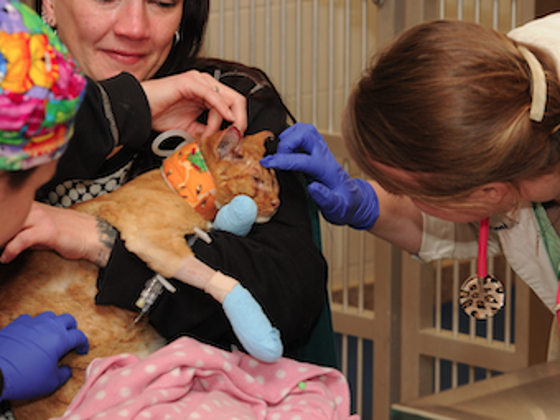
The purple nitrile glove at [325, 177] is at a depth of 198 cm.
